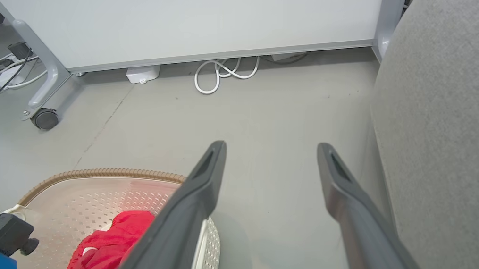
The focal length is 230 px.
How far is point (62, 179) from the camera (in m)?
0.331
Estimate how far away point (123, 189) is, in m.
0.349
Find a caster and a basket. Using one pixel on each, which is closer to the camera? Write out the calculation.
Caster: at (45, 120), depth ≈ 63.1 cm
Basket: at (70, 206), depth ≈ 36.2 cm
Comparison: 36.2 < 63.1
Closer to the camera: basket
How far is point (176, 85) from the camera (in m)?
0.701
